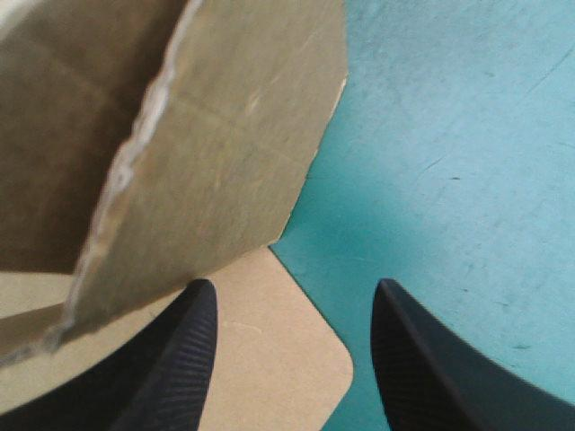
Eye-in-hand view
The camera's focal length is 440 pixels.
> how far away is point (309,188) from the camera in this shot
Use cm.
24.5 cm.
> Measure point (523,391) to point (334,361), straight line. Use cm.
18.6 cm.
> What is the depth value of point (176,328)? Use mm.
91 mm.
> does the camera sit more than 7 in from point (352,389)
Yes.
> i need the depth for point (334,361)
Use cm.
24.6 cm.
